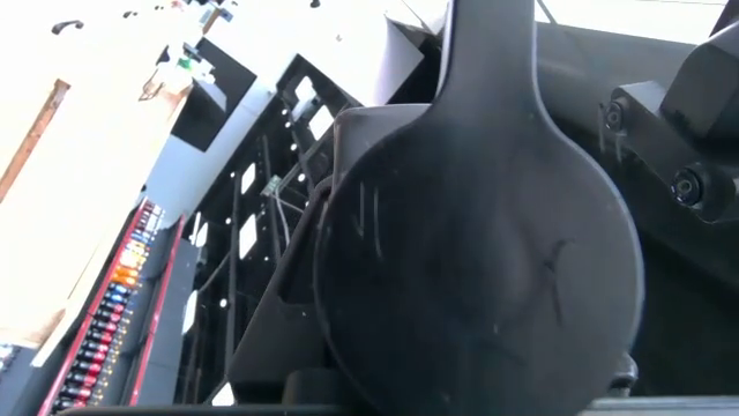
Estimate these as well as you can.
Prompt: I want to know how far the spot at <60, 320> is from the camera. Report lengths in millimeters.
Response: ~686 millimeters.

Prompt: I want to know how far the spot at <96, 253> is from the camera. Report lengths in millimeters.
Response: ~764 millimeters.

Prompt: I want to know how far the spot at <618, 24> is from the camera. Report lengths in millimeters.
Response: ~2285 millimeters.

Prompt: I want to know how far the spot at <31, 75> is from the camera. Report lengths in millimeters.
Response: ~528 millimeters.

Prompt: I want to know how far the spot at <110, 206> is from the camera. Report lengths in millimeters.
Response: ~989 millimeters.

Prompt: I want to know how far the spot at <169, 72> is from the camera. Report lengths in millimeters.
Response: ~1452 millimeters.

